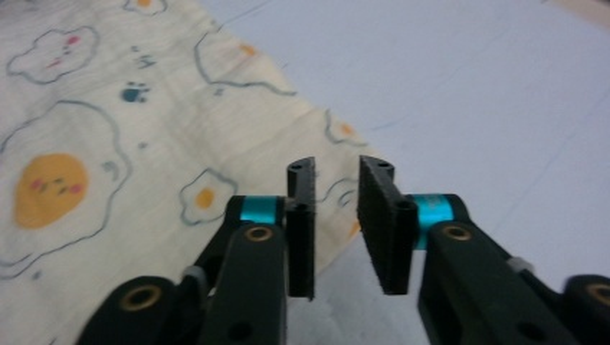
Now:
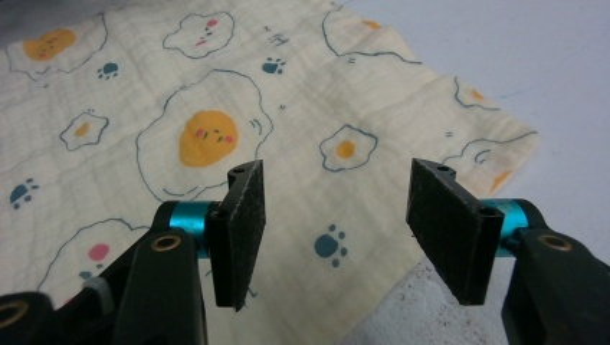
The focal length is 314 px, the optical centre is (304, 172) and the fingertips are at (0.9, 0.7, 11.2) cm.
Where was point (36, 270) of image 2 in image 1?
out of view
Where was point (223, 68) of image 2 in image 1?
[72, 98]
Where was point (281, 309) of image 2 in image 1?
out of view
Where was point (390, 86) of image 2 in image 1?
[258, 123]
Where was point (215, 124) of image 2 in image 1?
[57, 171]
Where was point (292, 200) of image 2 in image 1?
[146, 260]
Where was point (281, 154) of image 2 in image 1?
[137, 205]
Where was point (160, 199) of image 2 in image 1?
out of view
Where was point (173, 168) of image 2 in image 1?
[4, 231]
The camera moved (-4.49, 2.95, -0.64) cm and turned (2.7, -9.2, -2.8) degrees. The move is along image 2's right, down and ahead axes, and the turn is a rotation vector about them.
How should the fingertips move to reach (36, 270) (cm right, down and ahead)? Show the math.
Match in image 1: out of view, so can't triangulate
Estimated depth ~ 14.3 cm
Right of the camera ~ -12.3 cm
Down from the camera ~ 4.6 cm
From the fingertips = (right, down, depth) - fingertips = (-12.3, 4.6, 14.3) - (0.9, 0.7, 11.2) = (-13.2, 3.9, 3.1) cm
Would closing now pinch that exact spot? no
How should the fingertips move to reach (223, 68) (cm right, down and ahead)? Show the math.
Match in image 1: (72, 98)
Lens distortion: small
Without the rotation = (72, 98) rotated by (-2.7, 9.2, 2.8) degrees = (147, 111)
Shift in x = 147 - 223 = -76 px
Pixels from centre = 147 - 304 = -157 px
Depth = (focal length * move right - pixels from centre * move ahead) / shift = (314 * (-4.49) - (-157) * (-0.64)) / (-76) = (-1409.86 - 100.48) / (-76) = -1510.34 / (-76) = 19.9 cm
Right of the camera = (x - centre x) * depth / focal length = (223 - 304) * 19.9 / 314 = -5.1 cm
Down from the camera = (y - centre y) * depth / focal length = (68 - 172) * 19.9 / 314 = -6.6 cm
From the fingertips = (right, down, depth) - fingertips = (-5.1, -6.6, 19.9) - (0.9, 0.7, 11.2) = (-6.0, -7.3, 8.7) cm
Would closing now pinch that exact spot? no
